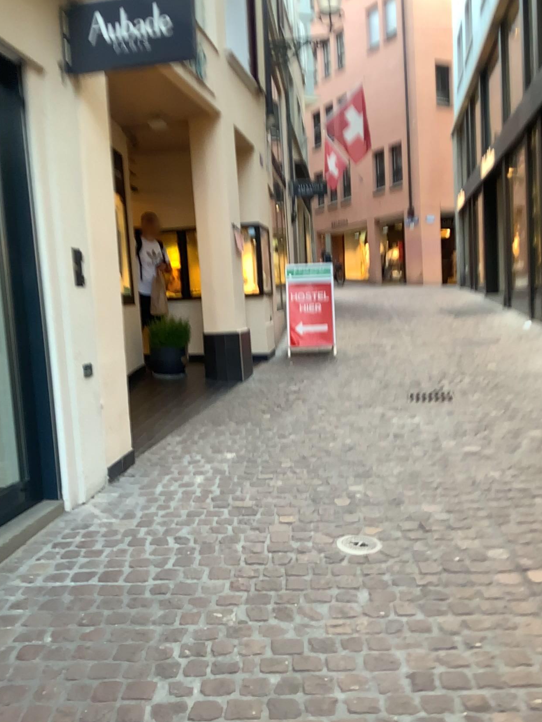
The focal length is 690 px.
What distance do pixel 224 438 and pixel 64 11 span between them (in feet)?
9.16

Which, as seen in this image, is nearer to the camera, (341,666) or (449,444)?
(341,666)

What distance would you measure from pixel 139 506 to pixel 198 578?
950 millimetres

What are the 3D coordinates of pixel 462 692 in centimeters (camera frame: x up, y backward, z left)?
(-99, -205, -57)

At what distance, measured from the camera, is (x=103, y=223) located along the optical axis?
13.4ft

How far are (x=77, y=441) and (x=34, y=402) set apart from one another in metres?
0.30

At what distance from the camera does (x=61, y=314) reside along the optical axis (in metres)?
3.68

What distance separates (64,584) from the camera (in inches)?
110

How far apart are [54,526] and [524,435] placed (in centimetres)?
299

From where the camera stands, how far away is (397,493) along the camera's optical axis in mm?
3723

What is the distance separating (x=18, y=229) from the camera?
141 inches

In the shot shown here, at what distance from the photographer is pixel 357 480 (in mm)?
3950

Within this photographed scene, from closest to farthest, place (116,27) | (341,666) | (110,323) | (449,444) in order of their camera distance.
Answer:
1. (341,666)
2. (116,27)
3. (110,323)
4. (449,444)

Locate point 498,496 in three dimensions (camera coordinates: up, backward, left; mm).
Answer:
(-709, -3598, -1187)

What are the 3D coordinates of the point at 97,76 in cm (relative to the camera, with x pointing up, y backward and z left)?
(159, -389, 97)

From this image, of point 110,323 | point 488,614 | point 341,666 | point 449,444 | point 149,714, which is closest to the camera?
point 149,714

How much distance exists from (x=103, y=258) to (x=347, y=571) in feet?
7.65

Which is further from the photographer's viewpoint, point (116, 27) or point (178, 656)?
point (116, 27)

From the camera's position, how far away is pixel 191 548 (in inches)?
123

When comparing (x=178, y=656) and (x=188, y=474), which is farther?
(x=188, y=474)

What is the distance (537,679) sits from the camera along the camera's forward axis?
6.90 ft

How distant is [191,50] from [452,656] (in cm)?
316

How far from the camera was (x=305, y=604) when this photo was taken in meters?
2.58
